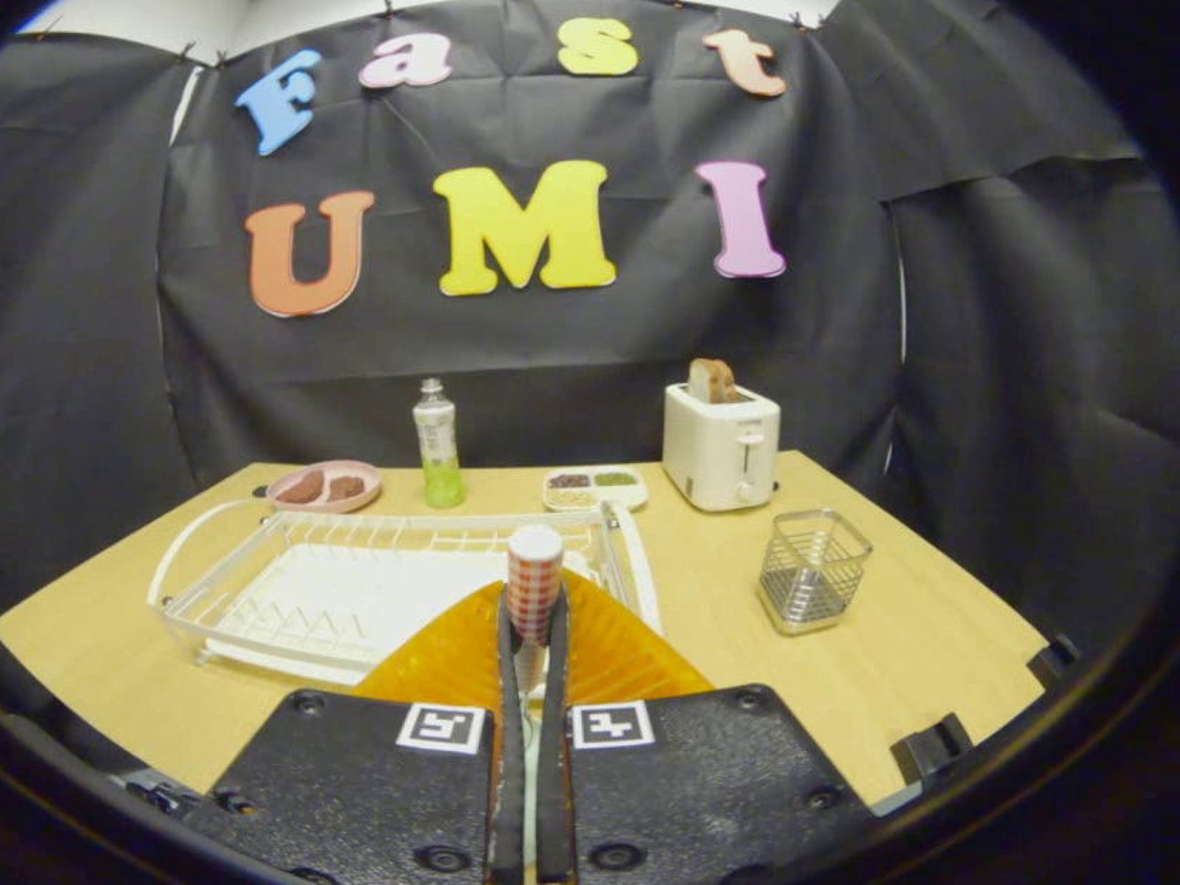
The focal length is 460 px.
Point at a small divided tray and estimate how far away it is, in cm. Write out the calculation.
Position in the image: (596, 488)
Edge pixels: (542, 489), (647, 489)
Size in the image = 647 - 542 = 105 px
Real size ≈ 16.4 cm
Distance from the camera = focal length * real size / size in the image = 460 * 16.4 / 105 = 71.8 cm
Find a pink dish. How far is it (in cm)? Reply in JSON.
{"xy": [327, 488], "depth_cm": 71.5}
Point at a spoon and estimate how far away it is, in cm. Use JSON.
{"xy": [533, 587], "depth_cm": 10.4}
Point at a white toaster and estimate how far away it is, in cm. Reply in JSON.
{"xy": [720, 446], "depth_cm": 57.6}
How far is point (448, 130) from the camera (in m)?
0.800
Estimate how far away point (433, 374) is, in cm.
89.9
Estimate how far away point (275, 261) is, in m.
0.840
